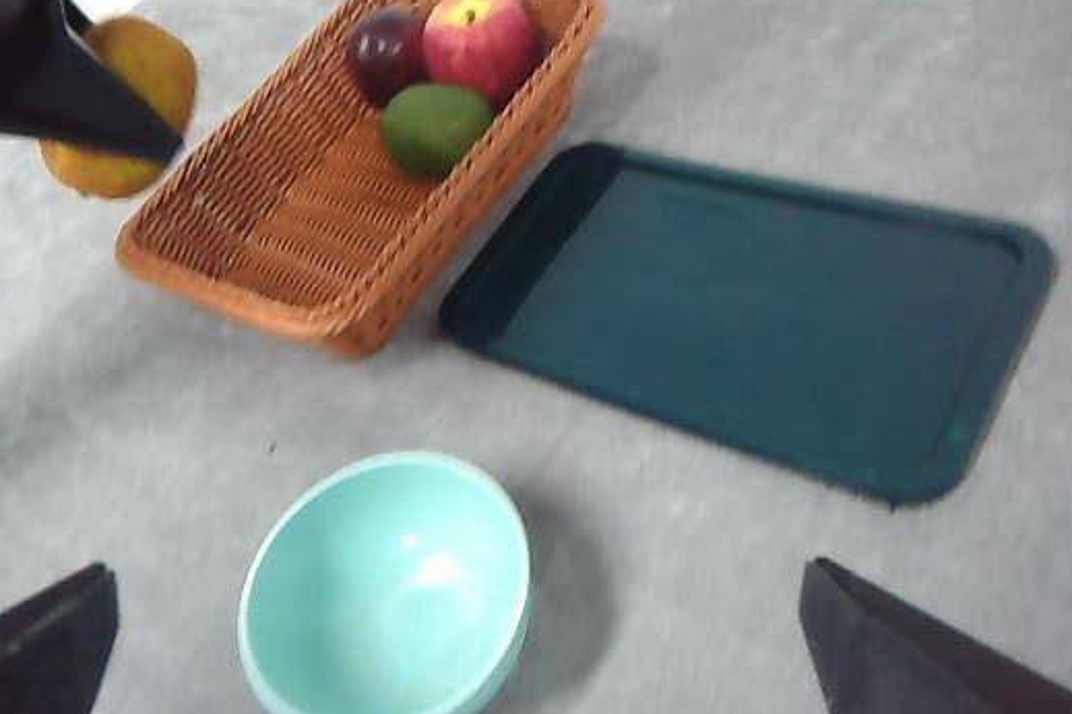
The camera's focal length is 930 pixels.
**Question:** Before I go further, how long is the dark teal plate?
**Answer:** 0.266m

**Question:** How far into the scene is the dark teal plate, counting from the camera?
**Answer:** 0.453m

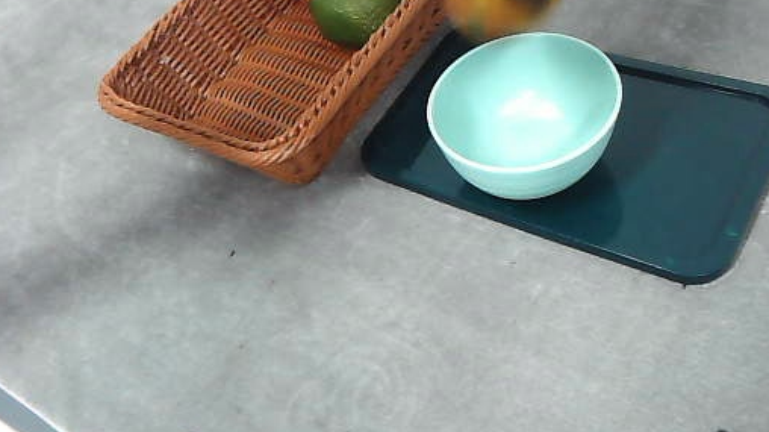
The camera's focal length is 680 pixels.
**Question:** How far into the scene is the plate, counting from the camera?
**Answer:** 0.431m

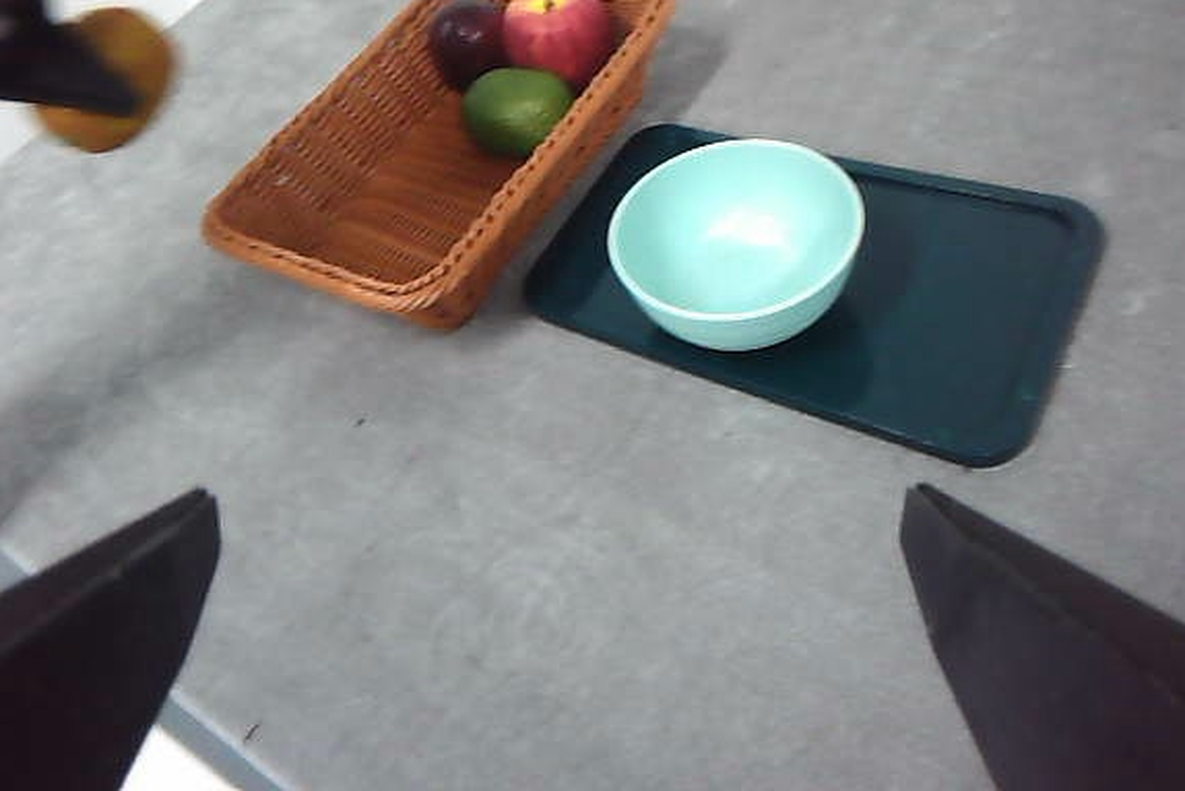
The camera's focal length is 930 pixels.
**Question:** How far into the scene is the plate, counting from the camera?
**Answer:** 0.444m

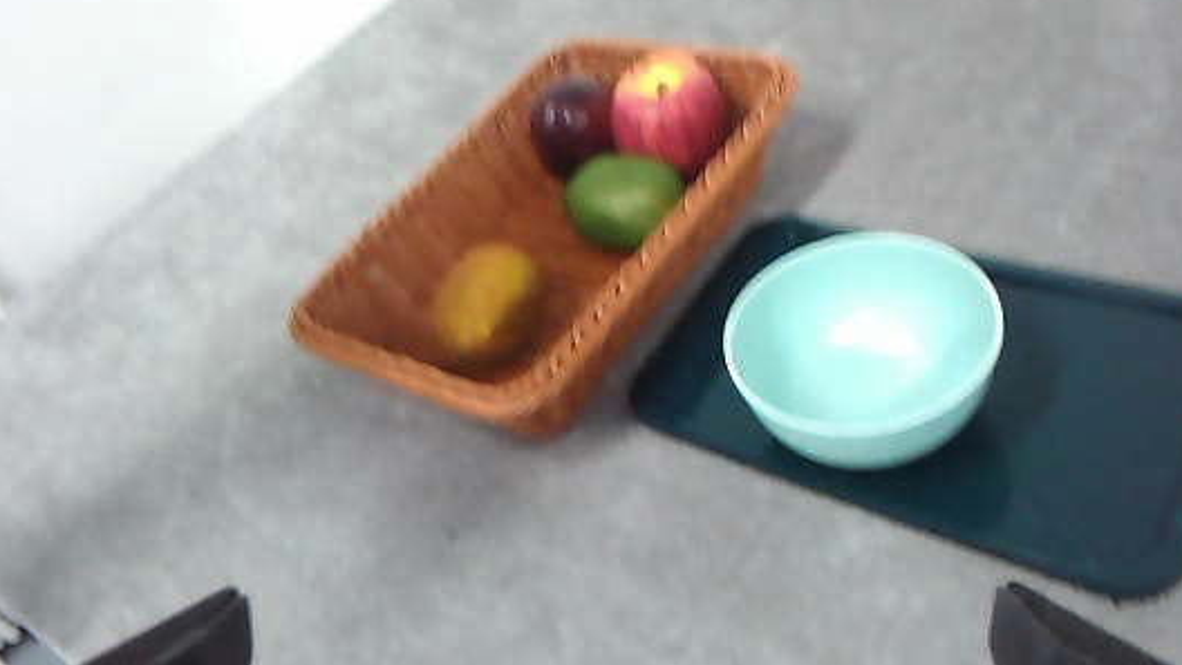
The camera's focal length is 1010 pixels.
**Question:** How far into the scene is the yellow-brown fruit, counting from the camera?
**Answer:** 0.542m

